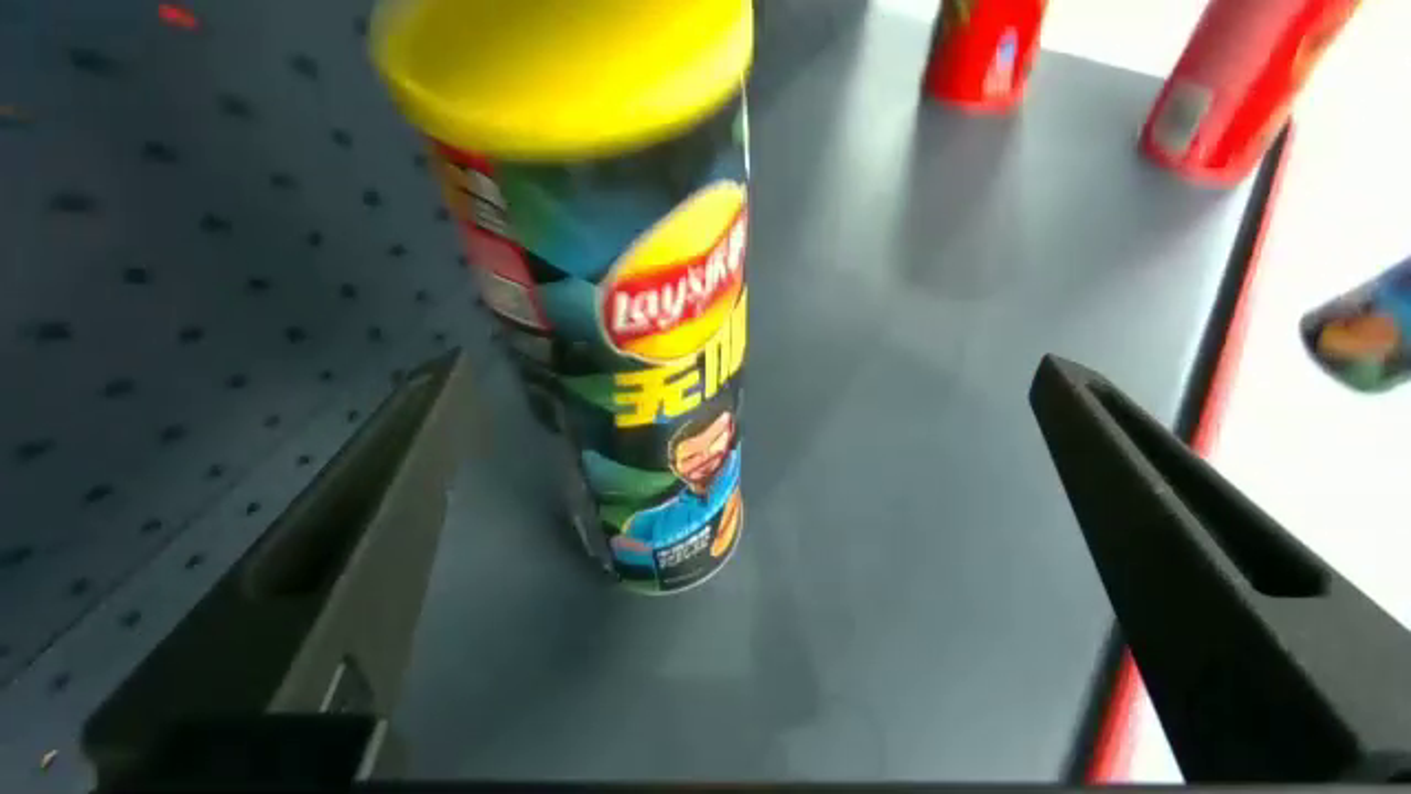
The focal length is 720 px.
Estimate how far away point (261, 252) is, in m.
0.23
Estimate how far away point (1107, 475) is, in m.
0.10
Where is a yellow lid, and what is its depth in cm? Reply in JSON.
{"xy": [532, 78], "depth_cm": 12.2}
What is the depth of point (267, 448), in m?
0.28
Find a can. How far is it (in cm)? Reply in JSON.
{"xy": [1257, 45], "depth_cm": 36.3}
